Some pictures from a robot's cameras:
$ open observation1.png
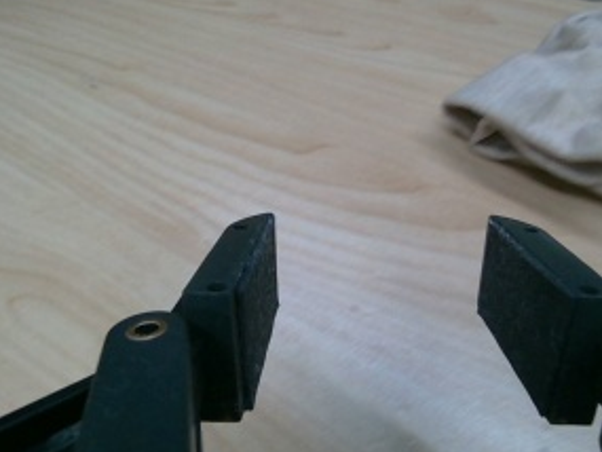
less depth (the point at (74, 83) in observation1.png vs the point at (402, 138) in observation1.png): point at (402, 138) in observation1.png
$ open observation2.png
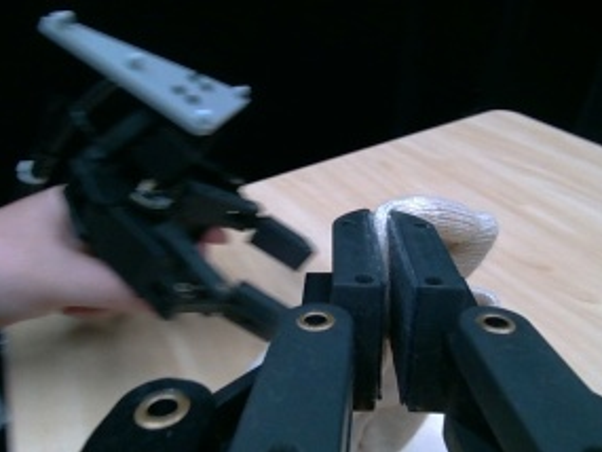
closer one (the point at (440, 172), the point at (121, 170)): point at (121, 170)
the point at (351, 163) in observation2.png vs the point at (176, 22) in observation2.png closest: point at (351, 163) in observation2.png
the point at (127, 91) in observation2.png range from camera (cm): 19.5
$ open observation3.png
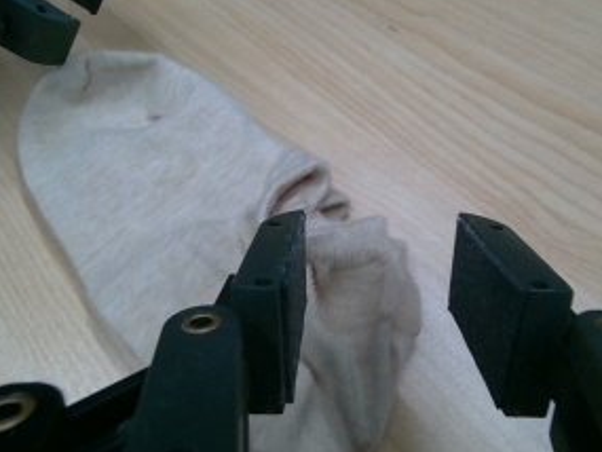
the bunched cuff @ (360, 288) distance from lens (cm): 11.1
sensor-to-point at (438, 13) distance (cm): 23.9
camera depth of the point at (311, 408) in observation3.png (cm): 10.0
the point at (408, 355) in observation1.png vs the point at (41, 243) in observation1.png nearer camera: point at (408, 355) in observation1.png
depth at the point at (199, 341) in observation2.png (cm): 30.8
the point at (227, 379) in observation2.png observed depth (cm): 28.1
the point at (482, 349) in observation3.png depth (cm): 8.3
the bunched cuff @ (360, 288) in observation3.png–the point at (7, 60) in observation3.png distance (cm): 22.3
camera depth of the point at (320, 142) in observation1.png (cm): 21.7
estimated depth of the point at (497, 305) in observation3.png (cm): 7.7
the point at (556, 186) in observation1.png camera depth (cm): 18.8
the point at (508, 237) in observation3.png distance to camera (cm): 8.6
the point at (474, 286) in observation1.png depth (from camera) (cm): 16.0
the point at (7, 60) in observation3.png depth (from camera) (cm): 23.7
